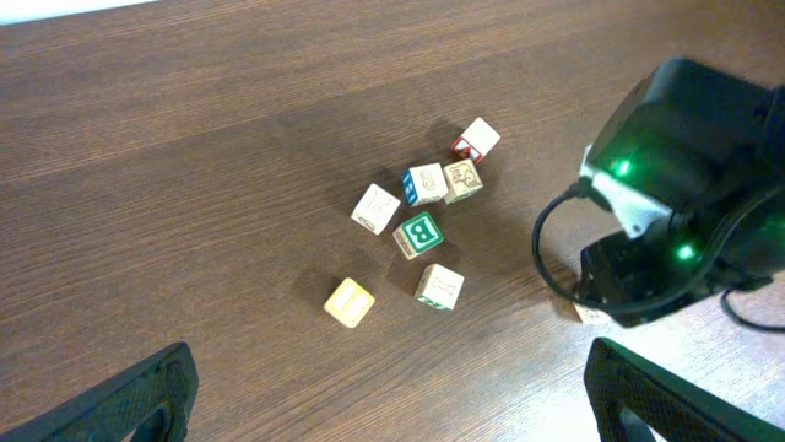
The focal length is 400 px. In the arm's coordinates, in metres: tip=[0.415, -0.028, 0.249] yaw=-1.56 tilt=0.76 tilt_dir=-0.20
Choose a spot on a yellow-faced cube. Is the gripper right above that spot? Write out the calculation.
Yellow-faced cube: pixel (350, 302)
Where the gripper would land: (331, 345)
Gap right in the picture ≈ 0.011 m
Gap up in the picture ≈ 0.034 m
Picture right, in the arm's axes = (cos(yaw), sin(yaw)) = (cos(-1.56), sin(-1.56)) = (0.011, -1.000)
Picture up, in the arm's axes = (-sin(yaw), cos(yaw)) = (1.000, 0.011)
Move = gap right × picture right + gap up × picture up = 0.011 × (0.011, -1.000) + 0.034 × (1.000, 0.011) = (0.034, -0.011) m
Target = tip + move = (0.415, -0.028) + (0.034, -0.011) = (0.449, -0.039) m
Distance to move = √(0.034² + (-0.011)²) = 0.036 m
Lined up (within 0.02 m)? 0.036 ≥ 0.02, so no
